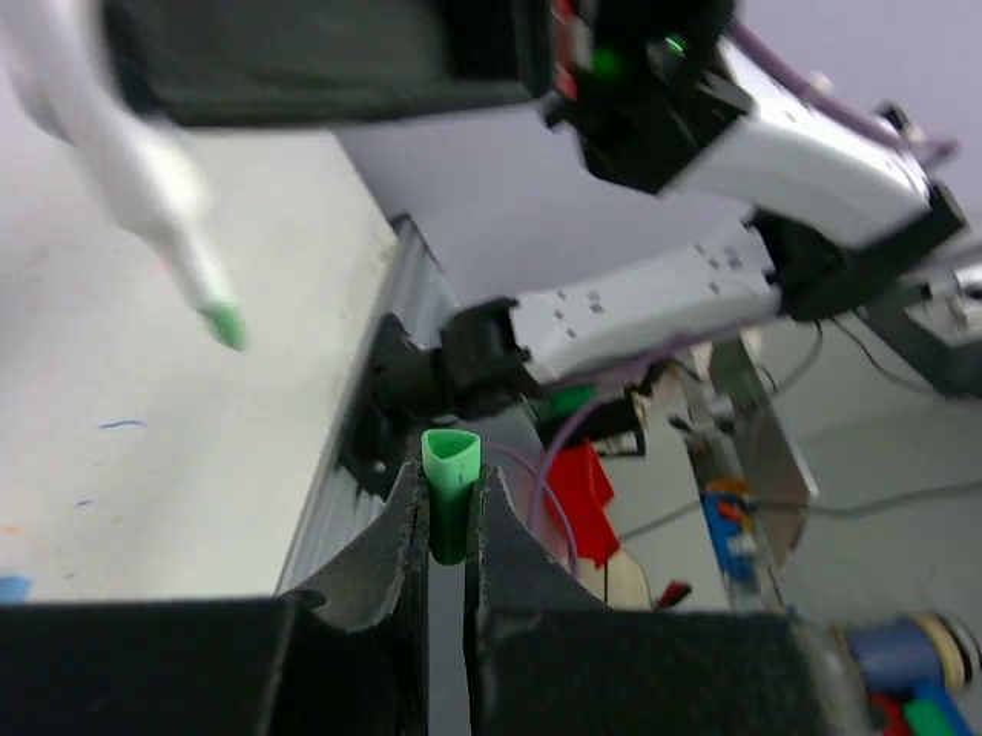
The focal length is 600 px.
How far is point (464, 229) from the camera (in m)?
0.76
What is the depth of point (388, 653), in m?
0.07
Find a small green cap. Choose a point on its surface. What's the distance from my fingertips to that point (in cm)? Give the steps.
Where the fingertips would meet: at (467, 471), depth ~ 14.8 cm
Small green cap: at (451, 451), depth ~ 13.7 cm
Forward = object depth - fingertip depth = 13.7 - 14.8 = -1.1 cm
Right of the fingertips ~ -0.3 cm
Down from the fingertips ~ -0.6 cm
Straight-line distance = sqrt(forward**2 + right**2 + down**2) = sqrt((-1.1)**2 + (-0.3)**2 + (-0.6)**2) = 1.3 cm
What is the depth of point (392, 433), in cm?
50.6
